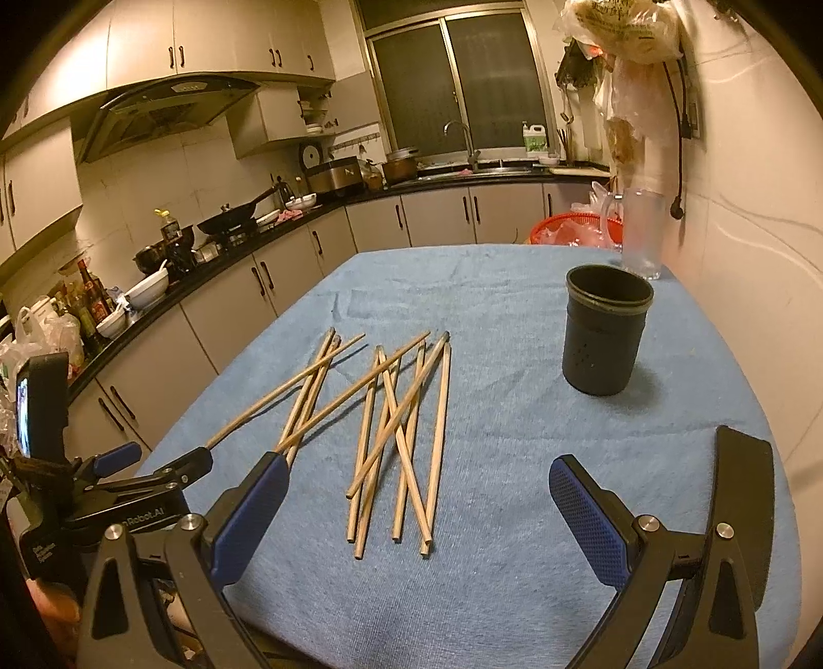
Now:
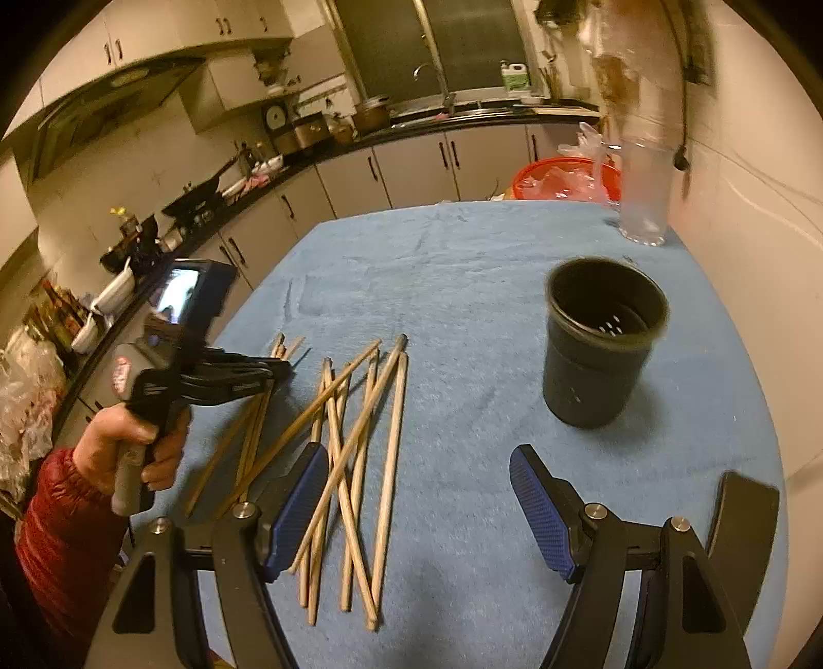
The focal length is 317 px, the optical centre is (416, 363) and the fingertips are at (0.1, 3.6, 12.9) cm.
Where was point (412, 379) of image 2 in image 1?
[455, 362]
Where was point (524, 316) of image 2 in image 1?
[545, 324]
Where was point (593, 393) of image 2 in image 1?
[605, 360]
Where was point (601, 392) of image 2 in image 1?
[611, 356]
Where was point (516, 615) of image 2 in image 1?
[560, 536]
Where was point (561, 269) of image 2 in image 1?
[578, 268]
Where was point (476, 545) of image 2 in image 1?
[518, 475]
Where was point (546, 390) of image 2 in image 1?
[565, 369]
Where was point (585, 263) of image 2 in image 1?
[597, 267]
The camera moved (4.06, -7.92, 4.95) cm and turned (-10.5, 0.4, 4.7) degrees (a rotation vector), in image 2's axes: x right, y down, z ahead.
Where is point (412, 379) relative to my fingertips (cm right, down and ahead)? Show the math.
In image 1: (455, 362)
Lens distortion: small
Without the rotation = (455, 362) rotated by (10.5, -0.4, -4.7) degrees = (451, 300)
Parallax in y = 300 - 379 = -79 px
Pixels from centre = 300 - 363 = -63 px
Depth = (focal length × move down - pixels from centre × move ahead) / parallax = (317 × (-7.92) - (-63) × 4.95) / (-79) = (-2510.64 - (-311.85)) / (-79) = -2198.79 / (-79) = 27.8 cm
Right of the camera = (x - centre x) × depth / focal length = (412 - 416) × 27.8 / 317 = -0.4 cm
Down from the camera = (y - centre y) × depth / focal length = (379 - 363) × 27.8 / 317 = 1.4 cm
Offset = (right, down, depth) - fingertips = (-0.4, 1.4, 27.8) - (0.1, 3.6, 12.9) = (-0.5, -2.2, 14.9) cm
Between the fingers? no
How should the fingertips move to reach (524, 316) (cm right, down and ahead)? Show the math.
In image 1: (545, 324)
Lens distortion: small
Without the rotation = (545, 324) rotated by (10.5, -0.4, -4.7) degrees = (542, 252)
Parallax in y = 252 - 316 = -64 px
Pixels from centre = 252 - 363 = -111 px
Depth = (focal length × move down - pixels from centre × move ahead) / parallax = (317 × (-7.92) - (-111) × 4.95) / (-64) = (-2510.64 - (-549.45)) / (-64) = -1961.19 / (-64) = 30.6 cm
Right of the camera ≈ 11.0 cm
Down from the camera ≈ -4.8 cm
Offset = (right, down, depth) - fingertips = (11.0, -4.8, 30.6) - (0.1, 3.6, 12.9) = (10.9, -8.4, 17.7) cm
Between the fingers? no
